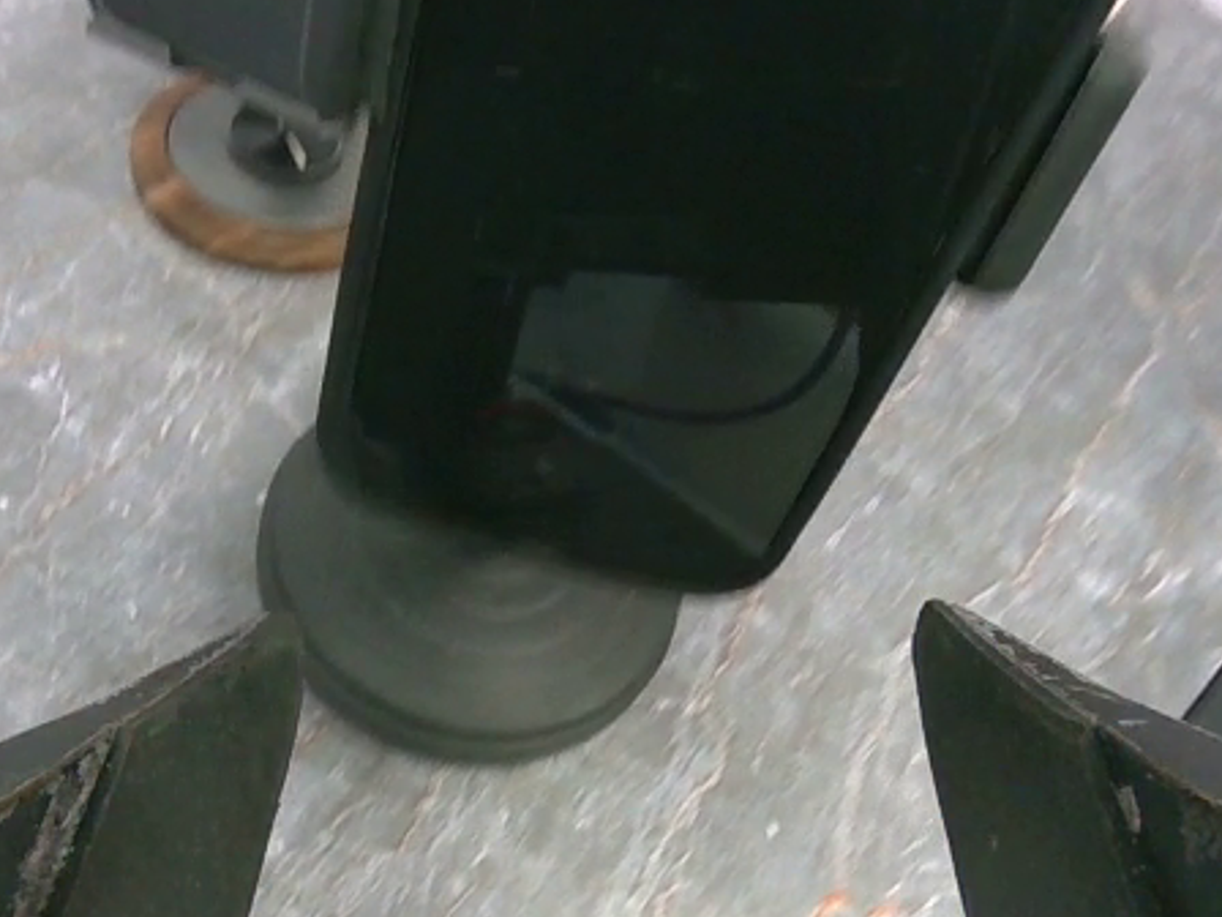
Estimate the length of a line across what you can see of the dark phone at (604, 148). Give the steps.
True size ≈ 7.4 cm
Edges: (389, 103), (981, 228)
Apparent size = √((981 - 389)² + (228 - 103)²) = 605 px
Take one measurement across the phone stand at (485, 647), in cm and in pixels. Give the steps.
True size ≈ 10.0 cm
Edges: (261, 547), (622, 708)
Apparent size = √((622 - 261)² + (708 - 547)²) = 395 px
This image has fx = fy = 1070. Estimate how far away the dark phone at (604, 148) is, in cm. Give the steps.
Distance = focal length × true size / apparent size = 1070 × 7.4 / 605 = 13.1 cm
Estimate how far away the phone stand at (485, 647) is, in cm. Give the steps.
Distance = focal length × true size / apparent size = 1070 × 10.0 / 395 = 27.1 cm
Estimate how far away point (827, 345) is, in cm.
14.4
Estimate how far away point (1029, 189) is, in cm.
13.1
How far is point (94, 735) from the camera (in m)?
0.10
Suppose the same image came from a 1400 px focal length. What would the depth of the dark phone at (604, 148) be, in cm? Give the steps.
Distance = focal length × true size / apparent size = 1400 × 7.4 / 605 = 17.1 cm
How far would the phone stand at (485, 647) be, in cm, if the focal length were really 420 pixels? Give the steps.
Distance = focal length × true size / apparent size = 420 × 10.0 / 395 = 10.6 cm
